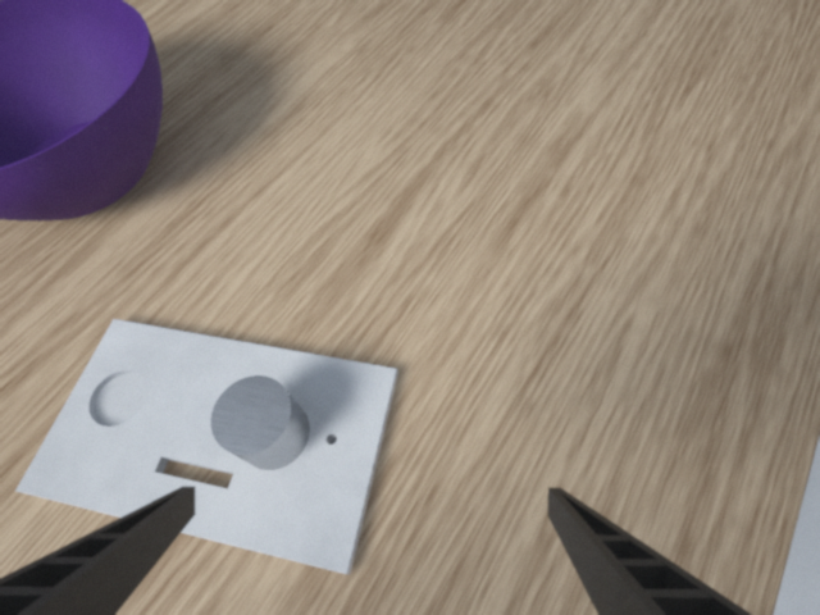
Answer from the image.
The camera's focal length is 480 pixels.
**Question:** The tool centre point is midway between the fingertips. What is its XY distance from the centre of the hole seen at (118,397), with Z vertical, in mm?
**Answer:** 184

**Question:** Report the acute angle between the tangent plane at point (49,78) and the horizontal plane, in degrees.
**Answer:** 57

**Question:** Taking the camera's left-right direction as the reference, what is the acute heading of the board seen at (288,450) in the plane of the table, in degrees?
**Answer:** 12

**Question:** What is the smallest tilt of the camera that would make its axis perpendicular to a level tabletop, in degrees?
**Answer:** 30

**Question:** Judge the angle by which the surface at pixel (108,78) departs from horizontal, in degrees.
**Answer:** 56

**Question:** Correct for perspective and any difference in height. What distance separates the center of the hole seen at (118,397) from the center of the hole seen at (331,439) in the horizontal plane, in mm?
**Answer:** 131

